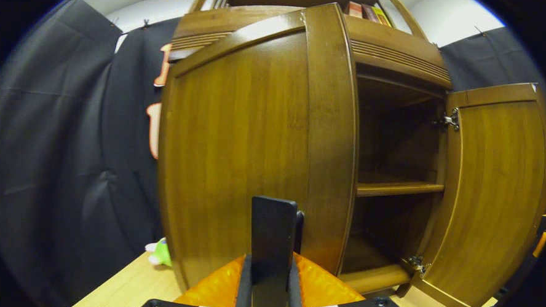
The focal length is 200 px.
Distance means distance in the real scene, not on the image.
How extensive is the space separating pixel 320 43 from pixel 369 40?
25.3cm

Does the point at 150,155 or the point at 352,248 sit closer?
the point at 352,248

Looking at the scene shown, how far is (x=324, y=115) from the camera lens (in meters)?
0.134

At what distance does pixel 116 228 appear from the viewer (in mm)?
666

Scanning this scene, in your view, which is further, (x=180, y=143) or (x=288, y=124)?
(x=180, y=143)

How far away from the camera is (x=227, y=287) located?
0.273 ft

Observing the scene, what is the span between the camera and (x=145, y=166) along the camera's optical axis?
806 mm

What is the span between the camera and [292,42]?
152 millimetres

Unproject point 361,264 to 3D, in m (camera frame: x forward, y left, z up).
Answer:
(0.426, -0.253, -0.345)

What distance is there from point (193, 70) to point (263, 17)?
184 mm

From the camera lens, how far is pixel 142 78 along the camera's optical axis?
778 mm

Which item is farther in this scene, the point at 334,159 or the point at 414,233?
the point at 414,233

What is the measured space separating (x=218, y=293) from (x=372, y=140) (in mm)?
677

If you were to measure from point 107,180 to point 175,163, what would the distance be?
788mm

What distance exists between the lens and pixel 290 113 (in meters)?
0.152

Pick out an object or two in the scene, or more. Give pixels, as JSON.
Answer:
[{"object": "black cloth", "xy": [57, 158]}]

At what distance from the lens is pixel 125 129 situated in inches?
29.95

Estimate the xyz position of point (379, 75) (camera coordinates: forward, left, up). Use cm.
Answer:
(28.8, -18.9, 16.1)
